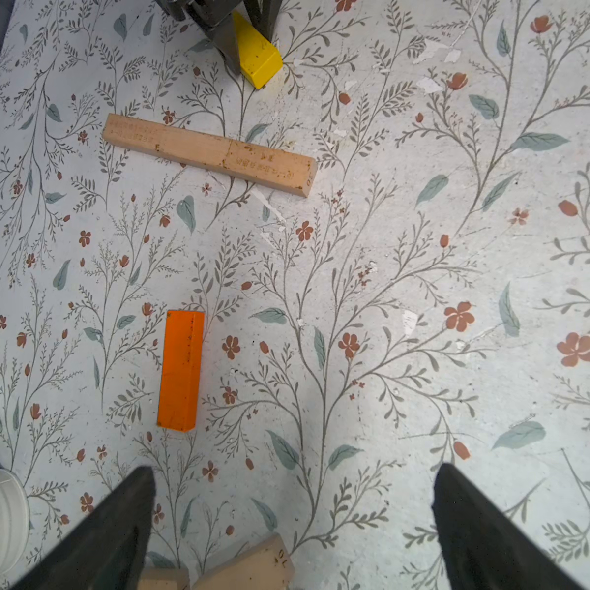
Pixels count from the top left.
Query: When swapping the tan plank located at x=283, y=170 and the orange block located at x=185, y=322, which object travels toward the right of the frame: the orange block located at x=185, y=322 or the tan plank located at x=283, y=170?
Result: the orange block
Query: If the photo were rotated 180 degrees, would the tan plank located at x=283, y=170 be to the right or left of the orange block located at x=185, y=322?
Result: left
